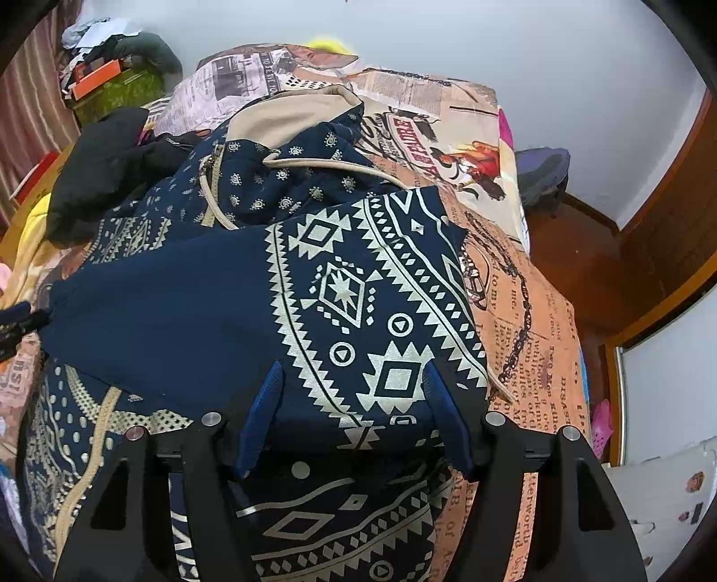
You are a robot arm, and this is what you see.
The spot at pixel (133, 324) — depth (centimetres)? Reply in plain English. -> From the lens, the spot at pixel (133, 324) is about 12.9 centimetres away.
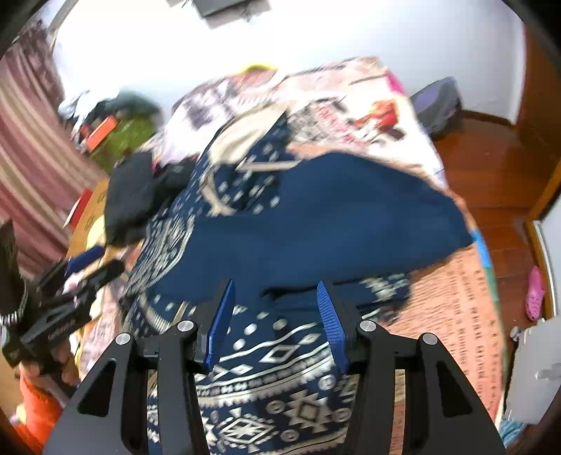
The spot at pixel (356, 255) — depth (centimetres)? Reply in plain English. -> From the lens, the spot at pixel (356, 255) is about 16.4 centimetres away.
